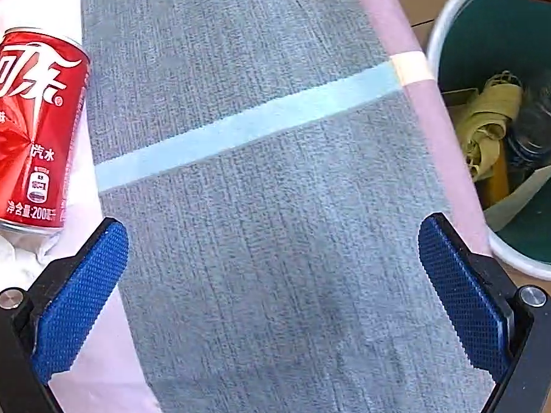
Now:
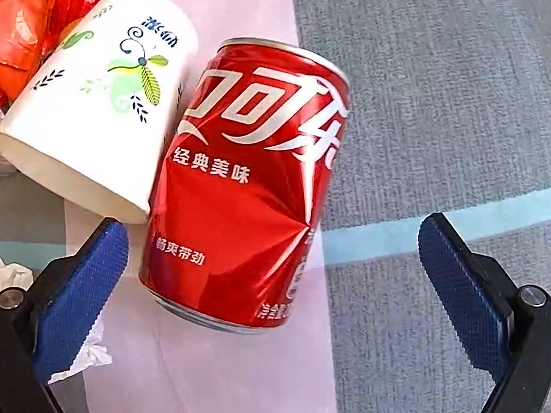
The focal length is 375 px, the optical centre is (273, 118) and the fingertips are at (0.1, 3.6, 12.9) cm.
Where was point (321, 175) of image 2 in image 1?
[44, 107]
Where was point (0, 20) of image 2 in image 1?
out of view
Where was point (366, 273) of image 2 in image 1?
[127, 196]
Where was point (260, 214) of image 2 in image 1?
[7, 140]
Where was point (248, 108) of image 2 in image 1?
[1, 73]
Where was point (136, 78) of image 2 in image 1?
out of view
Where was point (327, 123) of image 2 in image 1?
[45, 71]
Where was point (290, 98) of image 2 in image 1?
[18, 60]
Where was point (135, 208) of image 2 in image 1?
out of view
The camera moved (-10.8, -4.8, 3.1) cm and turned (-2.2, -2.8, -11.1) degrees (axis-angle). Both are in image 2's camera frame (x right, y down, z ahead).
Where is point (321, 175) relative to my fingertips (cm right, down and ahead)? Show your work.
In image 1: (44, 107)
Lens distortion: too large to triangulate
Depth ≈ 11.8 cm
Right of the camera = (x - centre x) * depth / focal length = (321 - 273) * 11.8 / 375 = 1.5 cm
Down from the camera = (y - centre y) * depth / focal length = (175 - 118) * 11.8 / 375 = 1.8 cm
Offset = (right, down, depth) - fingertips = (1.5, 1.8, 11.8) - (0.1, 3.6, 12.9) = (1.4, -1.8, -1.1) cm
Would the fingertips close on that exact spot? no
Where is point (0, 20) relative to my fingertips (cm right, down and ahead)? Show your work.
In image 1: out of view, so can't triangulate
Depth ≈ 16.5 cm
Right of the camera ≈ -15.5 cm
Down from the camera ≈ -5.5 cm
Offset = (right, down, depth) - fingertips = (-15.5, -5.5, 16.5) - (0.1, 3.6, 12.9) = (-15.6, -9.1, 3.6) cm
Would the fingertips close on that exact spot? no
